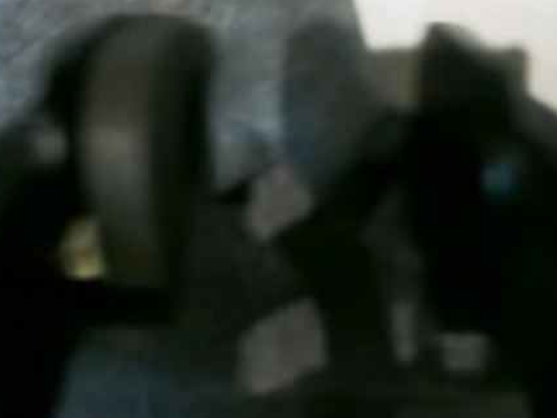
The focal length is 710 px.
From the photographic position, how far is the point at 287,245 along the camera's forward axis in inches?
4.74

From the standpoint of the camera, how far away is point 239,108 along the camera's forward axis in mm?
115

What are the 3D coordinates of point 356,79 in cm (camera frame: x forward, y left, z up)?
(11.1, -1.2, 2.1)

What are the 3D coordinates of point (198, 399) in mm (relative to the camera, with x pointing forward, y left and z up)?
(130, 14, -33)

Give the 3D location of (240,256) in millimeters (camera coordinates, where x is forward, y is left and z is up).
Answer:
(122, 6, -8)

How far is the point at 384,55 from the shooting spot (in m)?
0.113

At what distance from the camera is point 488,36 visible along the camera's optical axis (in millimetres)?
122

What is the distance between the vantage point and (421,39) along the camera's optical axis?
0.381 ft

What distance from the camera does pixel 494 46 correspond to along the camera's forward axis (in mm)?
119

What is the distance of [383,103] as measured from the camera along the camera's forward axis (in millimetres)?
112

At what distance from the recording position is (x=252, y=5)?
111 mm

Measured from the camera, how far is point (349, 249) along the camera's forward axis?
119mm
